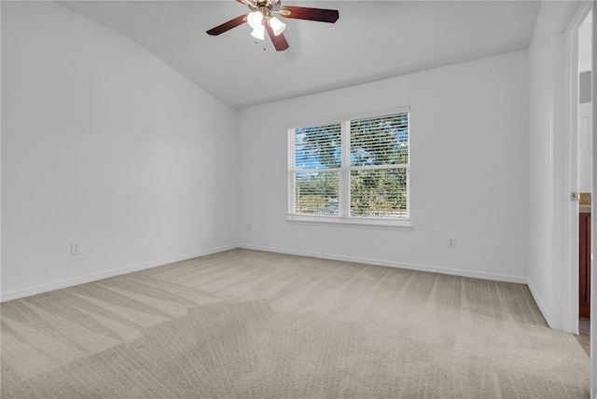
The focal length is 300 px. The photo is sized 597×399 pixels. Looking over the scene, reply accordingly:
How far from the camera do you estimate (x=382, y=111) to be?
3.87 meters

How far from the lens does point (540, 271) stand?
248 cm

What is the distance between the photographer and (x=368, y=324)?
217 centimetres

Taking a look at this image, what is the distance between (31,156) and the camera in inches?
116

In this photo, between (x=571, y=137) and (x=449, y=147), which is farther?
(x=449, y=147)

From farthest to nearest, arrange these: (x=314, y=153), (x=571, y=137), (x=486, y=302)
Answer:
(x=314, y=153) → (x=486, y=302) → (x=571, y=137)

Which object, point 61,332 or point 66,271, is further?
point 66,271

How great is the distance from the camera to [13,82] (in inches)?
111

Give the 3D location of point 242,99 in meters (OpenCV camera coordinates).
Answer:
(-0.91, -1.62, 4.80)

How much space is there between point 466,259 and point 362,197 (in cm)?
146

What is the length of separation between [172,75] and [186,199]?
1795 millimetres

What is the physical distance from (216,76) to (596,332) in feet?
15.0

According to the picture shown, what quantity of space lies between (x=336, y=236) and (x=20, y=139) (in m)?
3.70

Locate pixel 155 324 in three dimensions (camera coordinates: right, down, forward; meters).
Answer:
(-1.06, 0.93, 2.20)

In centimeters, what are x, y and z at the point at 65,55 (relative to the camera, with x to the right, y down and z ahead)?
(-251, -155, 320)

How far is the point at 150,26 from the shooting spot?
3.50 m

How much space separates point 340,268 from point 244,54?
2988 millimetres

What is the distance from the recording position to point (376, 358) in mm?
1719

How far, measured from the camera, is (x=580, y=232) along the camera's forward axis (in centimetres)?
234

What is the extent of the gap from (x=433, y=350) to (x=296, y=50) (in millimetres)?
3343

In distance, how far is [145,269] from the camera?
12.6 ft

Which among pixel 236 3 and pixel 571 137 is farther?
pixel 236 3

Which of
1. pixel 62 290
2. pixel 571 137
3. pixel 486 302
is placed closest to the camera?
pixel 571 137
